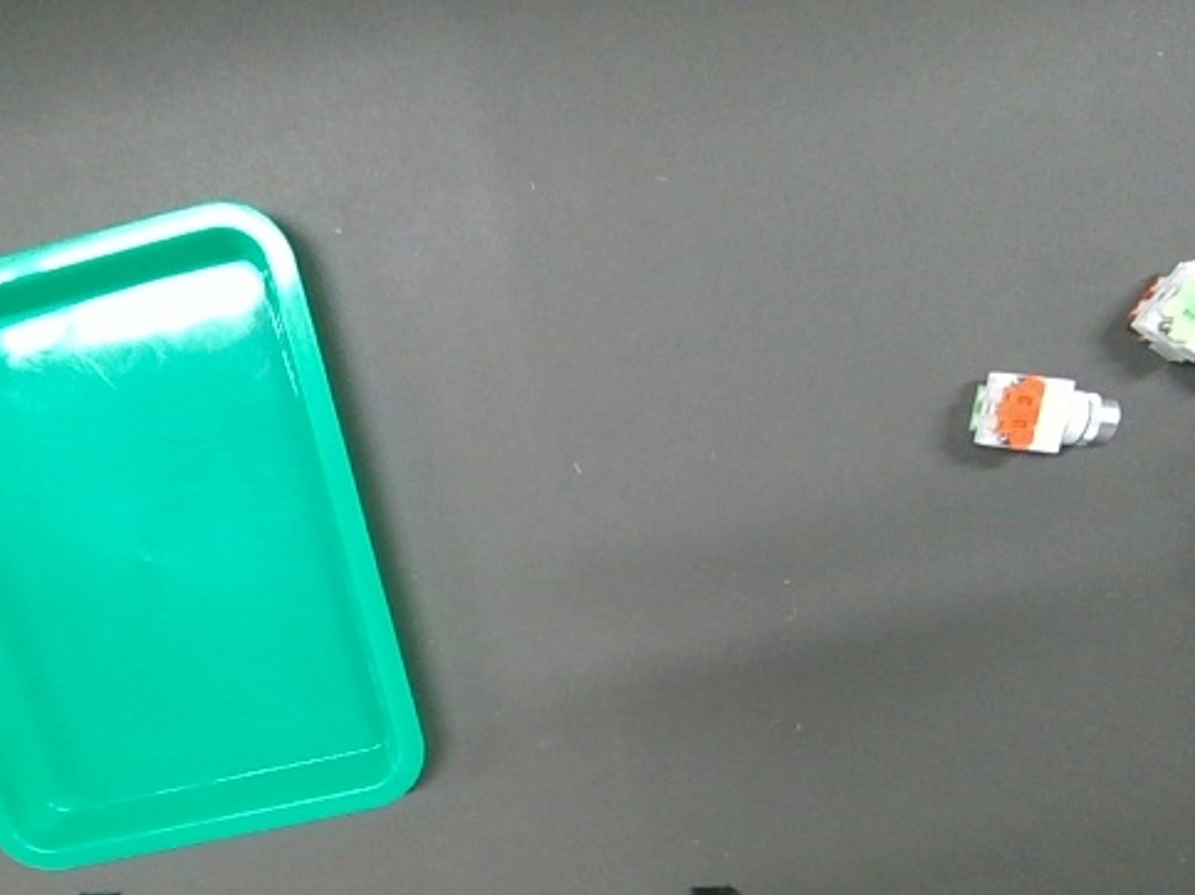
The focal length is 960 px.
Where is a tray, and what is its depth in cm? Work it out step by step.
Location: (87, 433)
Endpoints: (36, 251), (194, 841)
Apparent span = √((194 − 36)² + (841 − 251)²) = 611 px
Actual span ≈ 33.2 cm
Depth = focal length × actual span / apparent span = 960 × 33.2 / 611 = 52.2 cm
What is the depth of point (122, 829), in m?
0.562
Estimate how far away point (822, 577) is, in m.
0.530
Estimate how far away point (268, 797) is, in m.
0.555
